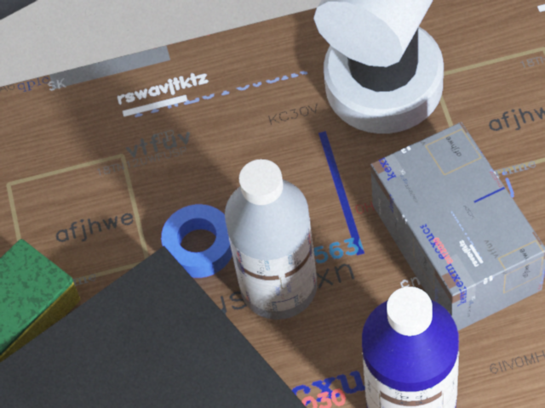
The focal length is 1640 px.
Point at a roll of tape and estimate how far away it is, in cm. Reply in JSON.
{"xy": [193, 222], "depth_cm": 133.3}
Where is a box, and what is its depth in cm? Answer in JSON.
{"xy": [457, 226], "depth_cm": 125.0}
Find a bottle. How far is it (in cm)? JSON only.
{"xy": [271, 242], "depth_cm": 119.3}
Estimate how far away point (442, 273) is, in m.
1.231
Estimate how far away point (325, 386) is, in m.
1.266
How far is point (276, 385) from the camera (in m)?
1.216
